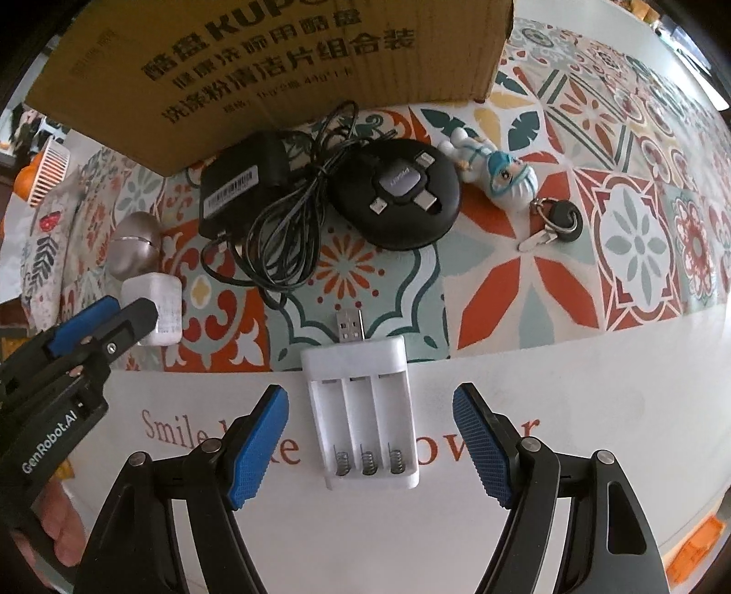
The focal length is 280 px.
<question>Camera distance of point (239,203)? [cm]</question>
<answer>Point (239,203) sits about 11.4 centimetres away.</answer>
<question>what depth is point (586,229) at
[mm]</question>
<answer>Its depth is about 116 millimetres.</answer>
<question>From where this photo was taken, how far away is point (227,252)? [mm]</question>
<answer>I'd say 147 millimetres.</answer>
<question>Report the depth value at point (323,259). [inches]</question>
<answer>It's roughly 5.4 inches from the lens.</answer>
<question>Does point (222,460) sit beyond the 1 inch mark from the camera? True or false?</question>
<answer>True.</answer>
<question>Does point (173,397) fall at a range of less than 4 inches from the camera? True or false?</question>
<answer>False.</answer>
